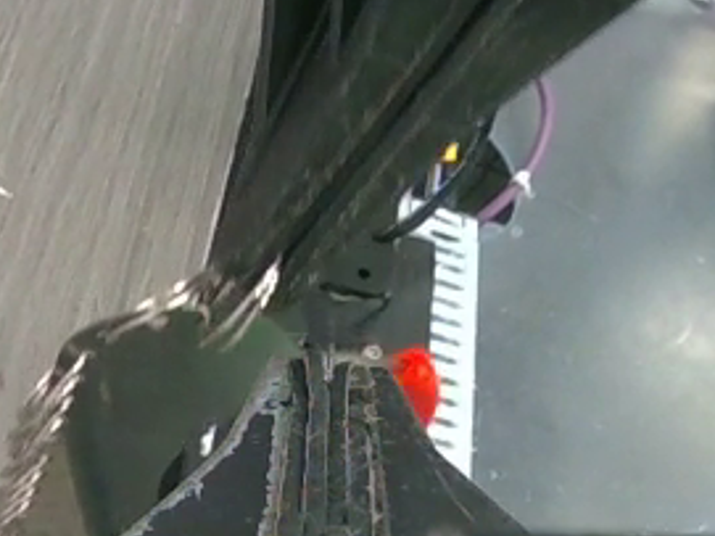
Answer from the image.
Prompt: camera to the spot at [650, 207] distance pls
Options: 61cm | 36cm
Response: 61cm

Prompt: Identify whichever of the spot at [249, 223] and the spot at [67, 262] lies farther from the camera.
Options: the spot at [67, 262] | the spot at [249, 223]
Response: the spot at [67, 262]

Prompt: Camera distance of the spot at [80, 294]?
Options: 76cm | 45cm
Response: 45cm

Prompt: Estimate depth: the spot at [700, 62].
Options: 40cm | 71cm
Response: 71cm

Prompt: Which has the larger distance to the camera, the spot at [333, 120] or the spot at [676, 135]?
Options: the spot at [676, 135] | the spot at [333, 120]
Response: the spot at [676, 135]

